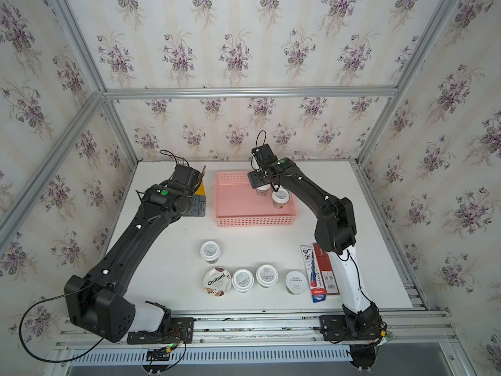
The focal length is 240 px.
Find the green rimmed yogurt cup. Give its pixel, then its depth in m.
(296, 282), 0.788 m
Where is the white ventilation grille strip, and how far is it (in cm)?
(295, 356), 70.9 cm
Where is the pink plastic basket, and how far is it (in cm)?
(235, 206), 104.6 cm
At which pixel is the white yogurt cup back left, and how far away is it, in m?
(210, 251), 0.848 m
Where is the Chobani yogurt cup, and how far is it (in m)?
(217, 281), 0.799 m
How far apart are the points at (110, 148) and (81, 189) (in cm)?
25.8
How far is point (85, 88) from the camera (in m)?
0.874
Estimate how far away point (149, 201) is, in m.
0.520
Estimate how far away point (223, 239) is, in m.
0.945
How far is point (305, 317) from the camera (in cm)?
78.0
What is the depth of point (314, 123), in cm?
112.1
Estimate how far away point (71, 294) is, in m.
0.395
